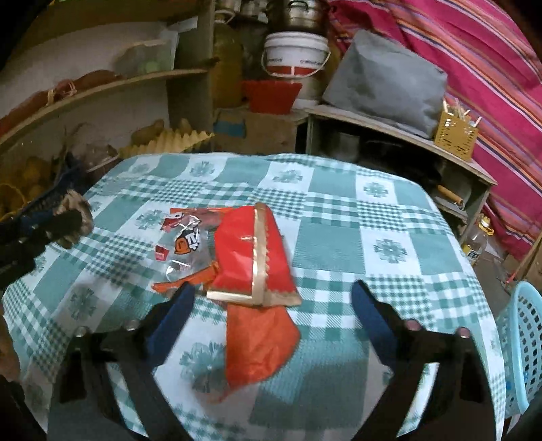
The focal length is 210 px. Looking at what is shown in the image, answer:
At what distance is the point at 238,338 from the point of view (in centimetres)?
13.4

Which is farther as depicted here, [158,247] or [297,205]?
[297,205]

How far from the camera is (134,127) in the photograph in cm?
64.4

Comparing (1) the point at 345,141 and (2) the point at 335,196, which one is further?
(1) the point at 345,141

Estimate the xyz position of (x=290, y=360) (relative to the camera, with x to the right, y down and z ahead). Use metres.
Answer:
(0.014, 0.104, 0.133)

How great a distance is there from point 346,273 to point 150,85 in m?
0.945

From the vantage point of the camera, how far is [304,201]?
301mm

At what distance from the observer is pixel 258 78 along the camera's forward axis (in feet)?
2.741

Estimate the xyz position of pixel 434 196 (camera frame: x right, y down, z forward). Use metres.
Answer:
(0.602, -0.098, 0.596)

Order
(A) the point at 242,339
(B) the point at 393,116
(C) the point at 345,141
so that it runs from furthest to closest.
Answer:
(C) the point at 345,141 > (B) the point at 393,116 > (A) the point at 242,339

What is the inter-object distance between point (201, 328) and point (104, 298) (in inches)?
4.56

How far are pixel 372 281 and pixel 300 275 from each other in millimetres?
76

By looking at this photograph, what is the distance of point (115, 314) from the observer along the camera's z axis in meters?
0.144

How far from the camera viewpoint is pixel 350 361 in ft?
0.424

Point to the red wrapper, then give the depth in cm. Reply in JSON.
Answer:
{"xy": [254, 258], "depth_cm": 16.4}

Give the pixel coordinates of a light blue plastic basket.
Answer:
[522, 343]

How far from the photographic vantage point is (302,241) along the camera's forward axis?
0.772 feet

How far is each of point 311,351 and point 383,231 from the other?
7.36 inches

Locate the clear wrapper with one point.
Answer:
[185, 244]

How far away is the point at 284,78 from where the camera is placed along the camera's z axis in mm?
740
